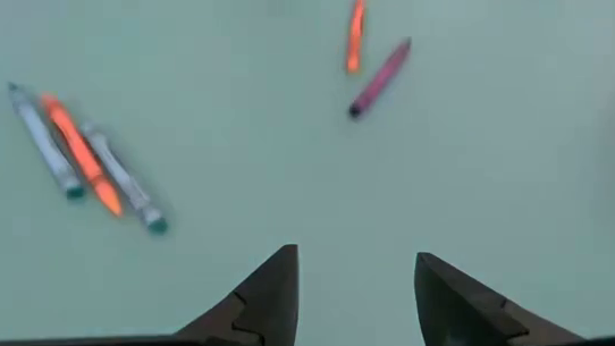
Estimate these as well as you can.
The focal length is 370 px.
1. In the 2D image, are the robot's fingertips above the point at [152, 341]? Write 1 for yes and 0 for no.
1.
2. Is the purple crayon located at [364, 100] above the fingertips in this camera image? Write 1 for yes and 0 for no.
1.
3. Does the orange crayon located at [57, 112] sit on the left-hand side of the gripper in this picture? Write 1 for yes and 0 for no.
1
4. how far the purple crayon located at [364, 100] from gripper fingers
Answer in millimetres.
I'd put it at 162 millimetres.
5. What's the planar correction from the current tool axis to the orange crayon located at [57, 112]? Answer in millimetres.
Go 163 millimetres to the left and 33 millimetres up.
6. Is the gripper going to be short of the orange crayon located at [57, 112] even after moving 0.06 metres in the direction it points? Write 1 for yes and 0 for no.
1
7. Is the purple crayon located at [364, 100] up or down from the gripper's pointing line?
Shift up.
